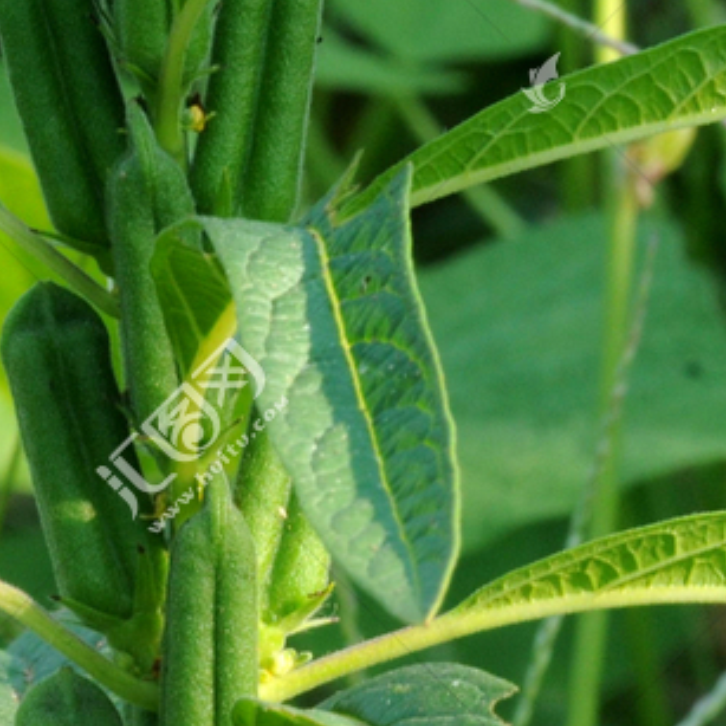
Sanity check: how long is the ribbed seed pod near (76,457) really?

approx. 29 mm

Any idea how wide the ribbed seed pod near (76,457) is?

approx. 7 mm

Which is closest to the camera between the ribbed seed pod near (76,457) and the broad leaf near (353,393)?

the broad leaf

